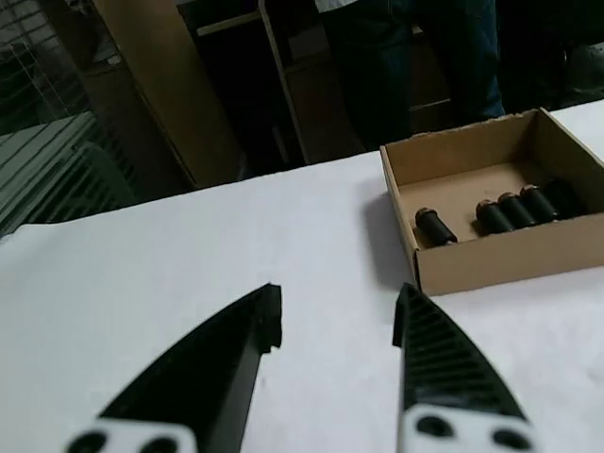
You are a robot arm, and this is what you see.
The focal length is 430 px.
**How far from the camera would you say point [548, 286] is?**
about 30.4 cm

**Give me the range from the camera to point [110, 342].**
about 37.5 cm

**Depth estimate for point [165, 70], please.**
about 110.1 cm

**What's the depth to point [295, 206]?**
about 46.6 cm

